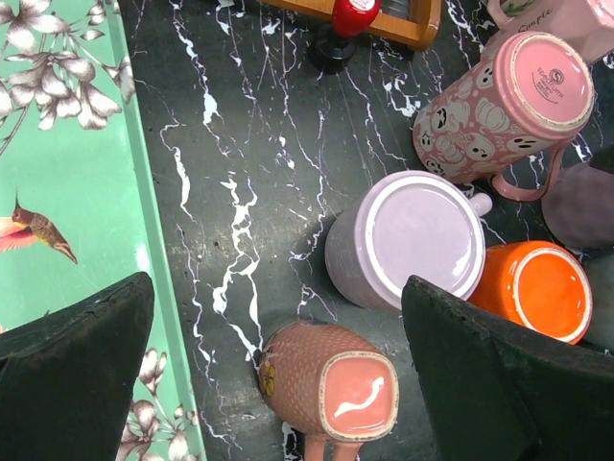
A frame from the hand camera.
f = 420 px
Is the green flowered tray located at (23, 225) on the gripper's right or left side?
Answer:
left
I need to know whether the terracotta mug located at (328, 378) is less than 4 cm from the hand's fingertips. Answer yes or no.
Answer:
no
Measured only along the gripper's pointing direction, how far away from the fingertips is the base-up lilac mug located at (408, 232)?
Answer:
10.1 cm
In the direction the gripper is pointing, how far off is the green flowered tray located at (23, 225)?
Answer:
11.4 cm
In a straight line, how far is the pink mug located at (512, 110) from the fingertips?
Answer:
23.8 cm
Does the base-up lilac mug located at (408, 232) sit on the left-hand side of the gripper in this picture? Answer yes or no.
Answer:
no
